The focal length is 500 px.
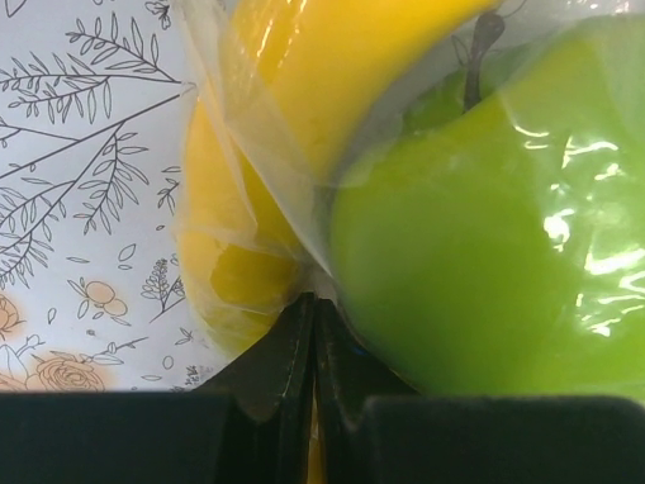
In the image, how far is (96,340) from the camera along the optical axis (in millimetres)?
183

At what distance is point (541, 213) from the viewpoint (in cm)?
9.7

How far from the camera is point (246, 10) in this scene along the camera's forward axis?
0.108 meters

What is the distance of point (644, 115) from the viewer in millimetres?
94

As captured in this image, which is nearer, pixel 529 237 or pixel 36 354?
pixel 529 237

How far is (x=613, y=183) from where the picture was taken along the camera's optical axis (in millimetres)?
95

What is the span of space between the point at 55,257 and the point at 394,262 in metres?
0.119

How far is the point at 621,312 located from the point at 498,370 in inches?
1.03

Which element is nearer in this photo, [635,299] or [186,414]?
[186,414]

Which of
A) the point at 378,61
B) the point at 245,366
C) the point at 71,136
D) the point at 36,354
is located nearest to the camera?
the point at 245,366

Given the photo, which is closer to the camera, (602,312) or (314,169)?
(602,312)

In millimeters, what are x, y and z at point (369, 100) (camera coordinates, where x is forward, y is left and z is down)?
(118, -11, -33)

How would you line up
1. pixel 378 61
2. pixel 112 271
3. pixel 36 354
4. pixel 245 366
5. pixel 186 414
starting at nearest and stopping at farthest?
pixel 186 414
pixel 245 366
pixel 378 61
pixel 112 271
pixel 36 354

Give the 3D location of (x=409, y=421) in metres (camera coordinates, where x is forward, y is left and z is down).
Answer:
(0.031, -0.006, 0.011)

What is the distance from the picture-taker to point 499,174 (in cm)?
9.9

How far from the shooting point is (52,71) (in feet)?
0.427

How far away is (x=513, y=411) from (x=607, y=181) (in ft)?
0.260

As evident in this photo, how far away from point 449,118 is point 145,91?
7.9 centimetres

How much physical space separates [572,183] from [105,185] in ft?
0.409

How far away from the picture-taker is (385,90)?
0.118 metres

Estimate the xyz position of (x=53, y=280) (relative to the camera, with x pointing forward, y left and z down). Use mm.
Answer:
(169, 92, 13)

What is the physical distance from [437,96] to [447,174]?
25 mm

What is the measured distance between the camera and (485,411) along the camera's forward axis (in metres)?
0.032
